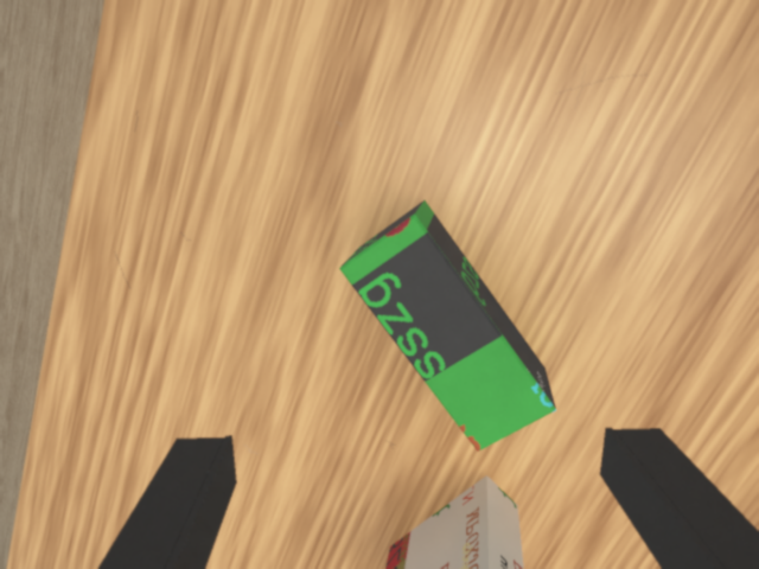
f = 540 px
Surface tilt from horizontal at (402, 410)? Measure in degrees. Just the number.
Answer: 0
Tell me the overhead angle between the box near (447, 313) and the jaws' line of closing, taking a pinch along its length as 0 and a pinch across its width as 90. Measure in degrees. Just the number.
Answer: 54
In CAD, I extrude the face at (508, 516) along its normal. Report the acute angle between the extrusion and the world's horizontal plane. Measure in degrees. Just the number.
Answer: 0
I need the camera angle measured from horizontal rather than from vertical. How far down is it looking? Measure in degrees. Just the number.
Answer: 71
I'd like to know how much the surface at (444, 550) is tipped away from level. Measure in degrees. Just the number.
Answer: 90
